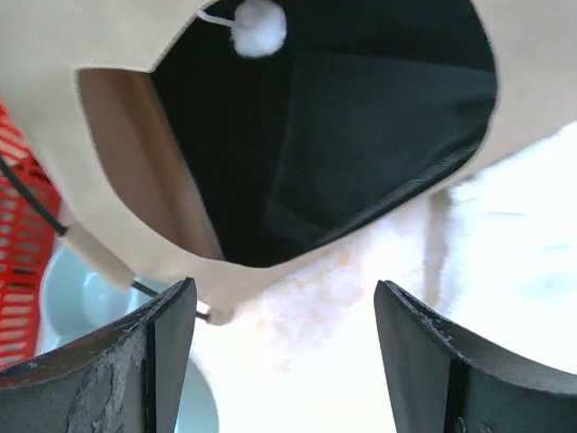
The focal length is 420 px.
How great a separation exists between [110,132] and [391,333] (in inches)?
8.95

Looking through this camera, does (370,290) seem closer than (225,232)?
No

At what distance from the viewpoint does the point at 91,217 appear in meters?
0.281

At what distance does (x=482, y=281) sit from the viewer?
0.971ft

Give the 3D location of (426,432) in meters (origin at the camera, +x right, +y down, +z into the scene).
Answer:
(0.031, 0.048, 0.091)

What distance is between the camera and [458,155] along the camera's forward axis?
314 mm

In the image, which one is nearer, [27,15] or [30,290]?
[27,15]

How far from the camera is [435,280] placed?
38.9 cm

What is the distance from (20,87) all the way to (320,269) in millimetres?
295

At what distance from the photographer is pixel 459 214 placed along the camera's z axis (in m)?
0.324

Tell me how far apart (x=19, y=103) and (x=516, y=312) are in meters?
0.326

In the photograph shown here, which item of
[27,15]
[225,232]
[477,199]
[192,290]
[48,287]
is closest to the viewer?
[192,290]

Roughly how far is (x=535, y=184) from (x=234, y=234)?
0.234 meters

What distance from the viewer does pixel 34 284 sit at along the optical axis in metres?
0.521

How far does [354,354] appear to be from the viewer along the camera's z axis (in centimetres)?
39.6

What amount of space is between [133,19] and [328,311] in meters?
0.303

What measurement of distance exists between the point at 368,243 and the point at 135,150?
0.767ft

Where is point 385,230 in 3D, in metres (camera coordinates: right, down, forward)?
(0.097, 0.015, 0.415)

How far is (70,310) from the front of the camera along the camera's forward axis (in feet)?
1.592

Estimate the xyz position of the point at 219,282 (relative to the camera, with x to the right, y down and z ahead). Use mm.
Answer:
(-59, 57, 364)

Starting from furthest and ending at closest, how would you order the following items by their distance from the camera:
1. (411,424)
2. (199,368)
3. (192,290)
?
(199,368) → (192,290) → (411,424)

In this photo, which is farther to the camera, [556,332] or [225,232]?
[225,232]

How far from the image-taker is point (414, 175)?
1.086 feet
